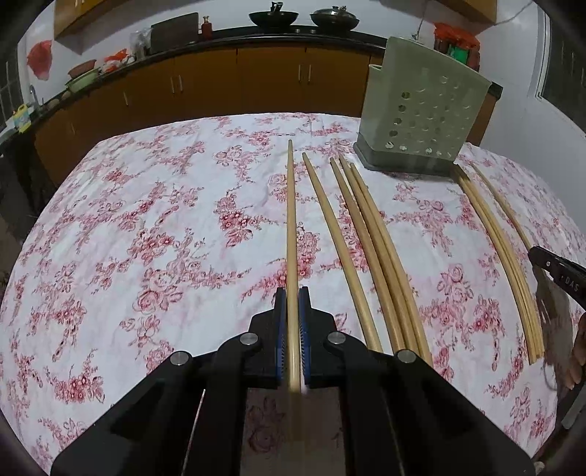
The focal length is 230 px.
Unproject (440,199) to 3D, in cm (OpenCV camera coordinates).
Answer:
(16.0, -4.2, 20.4)

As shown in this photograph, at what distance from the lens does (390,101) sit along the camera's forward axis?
16.5 centimetres

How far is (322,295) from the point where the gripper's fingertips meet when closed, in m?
0.02

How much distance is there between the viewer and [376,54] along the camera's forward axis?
3.063ft

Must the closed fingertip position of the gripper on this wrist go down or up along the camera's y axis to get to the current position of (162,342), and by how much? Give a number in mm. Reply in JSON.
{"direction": "down", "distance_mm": 28}

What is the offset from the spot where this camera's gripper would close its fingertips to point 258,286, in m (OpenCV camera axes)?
(-0.021, -0.004, 0.007)

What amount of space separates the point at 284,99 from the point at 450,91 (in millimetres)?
1260

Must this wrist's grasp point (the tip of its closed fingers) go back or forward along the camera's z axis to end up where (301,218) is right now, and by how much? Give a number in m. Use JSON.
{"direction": "forward", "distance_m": 0.045}

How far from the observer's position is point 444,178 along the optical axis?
234 millimetres

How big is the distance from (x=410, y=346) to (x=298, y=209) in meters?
0.13

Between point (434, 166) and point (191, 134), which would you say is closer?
point (434, 166)

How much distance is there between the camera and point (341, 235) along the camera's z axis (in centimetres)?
16.5

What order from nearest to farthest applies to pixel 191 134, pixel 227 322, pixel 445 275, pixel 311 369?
1. pixel 311 369
2. pixel 227 322
3. pixel 445 275
4. pixel 191 134

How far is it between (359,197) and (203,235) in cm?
13.2

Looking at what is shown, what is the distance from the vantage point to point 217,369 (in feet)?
0.20

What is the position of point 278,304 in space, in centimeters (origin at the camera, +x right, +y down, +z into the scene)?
(-0.7, 3.2, 10.5)

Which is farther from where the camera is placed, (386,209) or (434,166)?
(434,166)

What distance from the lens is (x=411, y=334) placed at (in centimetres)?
11.4

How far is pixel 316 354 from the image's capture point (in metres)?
0.07

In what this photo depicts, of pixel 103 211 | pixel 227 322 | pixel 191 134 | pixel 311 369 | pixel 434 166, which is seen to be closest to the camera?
pixel 311 369

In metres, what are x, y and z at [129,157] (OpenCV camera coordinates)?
(-0.228, -0.113, 0.241)

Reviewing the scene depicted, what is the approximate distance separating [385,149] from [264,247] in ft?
0.53

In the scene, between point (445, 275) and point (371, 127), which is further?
point (371, 127)

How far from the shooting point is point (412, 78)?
14.2cm

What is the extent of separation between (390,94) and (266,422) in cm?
25.6

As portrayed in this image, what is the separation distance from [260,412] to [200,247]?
11.6cm

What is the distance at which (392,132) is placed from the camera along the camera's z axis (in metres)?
0.20
